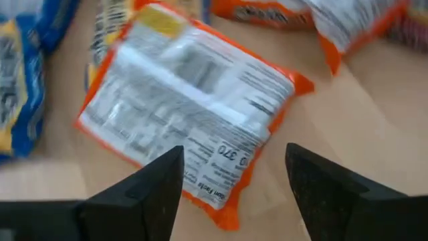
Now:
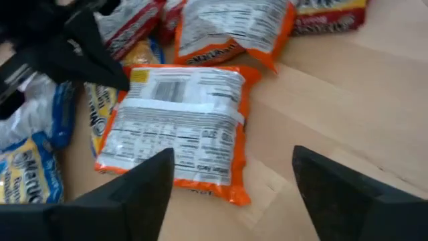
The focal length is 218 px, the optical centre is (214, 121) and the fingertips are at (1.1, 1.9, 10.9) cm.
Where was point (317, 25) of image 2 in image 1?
[416, 37]
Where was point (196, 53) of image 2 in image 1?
[251, 4]
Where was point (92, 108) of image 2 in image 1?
[99, 26]
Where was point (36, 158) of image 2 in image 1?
[18, 48]
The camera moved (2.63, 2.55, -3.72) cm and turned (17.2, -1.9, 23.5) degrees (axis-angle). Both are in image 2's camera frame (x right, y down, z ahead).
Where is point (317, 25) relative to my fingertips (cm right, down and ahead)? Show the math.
In image 1: (416, 37)
Lens distortion: small
Corrected for the turn = (416, 37) rotated by (-17.2, 1.9, -23.5) degrees = (372, 37)
Parallax in x = 372 - 317 = 55 px
Pixels from centre = 372 - 214 = 158 px
Depth = (focal length * move right - pixels from centre * move ahead) / parallax = (218 * 2.63 - 158 * (-3.72)) / 55 = (573.34 - (-587.76)) / 55 = 1161.1 / 55 = 21.1 cm
Right of the camera ~ 10.1 cm
Down from the camera ~ -9.4 cm
From the fingertips = (right, down, depth) - fingertips = (10.1, -9.4, 21.1) - (1.1, 1.9, 10.9) = (9.0, -11.3, 10.2) cm
Would the fingertips close on that exact spot? no
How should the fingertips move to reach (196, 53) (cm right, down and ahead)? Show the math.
In image 1: (251, 4)
Lens distortion: small
Corrected for the turn = (251, 4) rotated by (-17.2, 1.9, -23.5) degrees = (222, 71)
Parallax in x = 222 - 196 = 26 px
Pixels from centre = 222 - 214 = 8 px
Depth = (focal length * move right - pixels from centre * move ahead) / parallax = (218 * 2.63 - 8 * (-3.72)) / 26 = (573.34 - (-29.76)) / 26 = 603.1 / 26 = 23.2 cm
Right of the camera = (x - centre x) * depth / focal length = (196 - 214) * 23.2 / 218 = -1.9 cm
Down from the camera = (y - centre y) * depth / focal length = (53 - 121) * 23.2 / 218 = -7.2 cm
From the fingertips = (right, down, depth) - fingertips = (-1.9, -7.2, 23.2) - (1.1, 1.9, 10.9) = (-3.0, -9.1, 12.3) cm
Would the fingertips close on that exact spot? no
